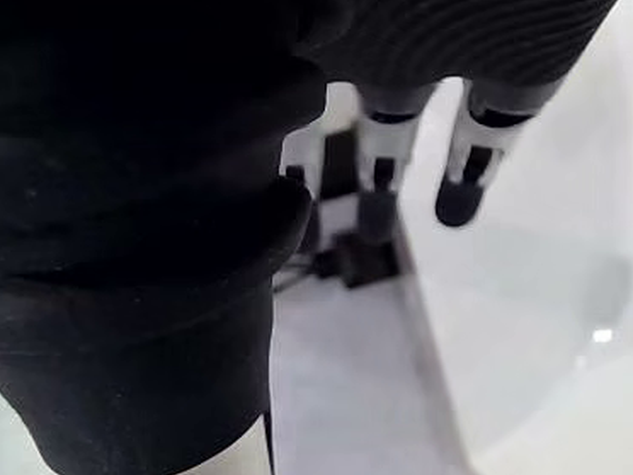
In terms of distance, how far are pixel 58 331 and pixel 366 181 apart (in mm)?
144

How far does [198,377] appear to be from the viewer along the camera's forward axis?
0.062 m

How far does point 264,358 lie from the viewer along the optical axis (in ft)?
0.231

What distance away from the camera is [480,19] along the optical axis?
0.276 ft

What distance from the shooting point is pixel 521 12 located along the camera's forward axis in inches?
3.24

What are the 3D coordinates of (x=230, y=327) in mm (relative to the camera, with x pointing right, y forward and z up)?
(-10, 62, -11)

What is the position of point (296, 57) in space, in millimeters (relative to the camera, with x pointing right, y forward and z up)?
(-2, 58, 19)

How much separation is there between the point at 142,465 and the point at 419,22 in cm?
7.7

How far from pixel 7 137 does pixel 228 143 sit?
1.8cm

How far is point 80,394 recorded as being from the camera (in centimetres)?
6.0

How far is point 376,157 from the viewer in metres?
0.172

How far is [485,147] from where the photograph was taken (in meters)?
0.164

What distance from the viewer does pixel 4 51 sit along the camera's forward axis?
0.135 feet

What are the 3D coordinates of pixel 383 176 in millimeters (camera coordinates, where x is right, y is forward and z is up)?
(23, 179, 21)

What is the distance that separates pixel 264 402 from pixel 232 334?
1.6 cm

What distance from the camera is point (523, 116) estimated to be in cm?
14.2

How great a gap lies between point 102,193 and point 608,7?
88mm
